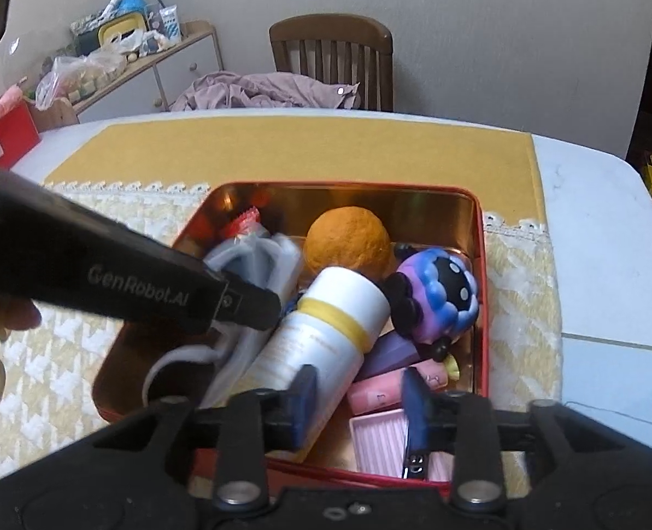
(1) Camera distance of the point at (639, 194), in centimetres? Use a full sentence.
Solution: The depth of the point at (639, 194) is 31.5 cm.
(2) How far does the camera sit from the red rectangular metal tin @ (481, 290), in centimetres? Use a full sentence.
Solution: The red rectangular metal tin @ (481, 290) appears at a camera distance of 18.7 cm.
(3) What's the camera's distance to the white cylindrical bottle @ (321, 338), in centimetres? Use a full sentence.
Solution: The white cylindrical bottle @ (321, 338) has a depth from the camera of 18.1 cm.
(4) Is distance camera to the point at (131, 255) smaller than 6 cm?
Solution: no
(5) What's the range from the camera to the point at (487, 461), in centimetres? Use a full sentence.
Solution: The camera is separated from the point at (487, 461) by 6.1 cm.
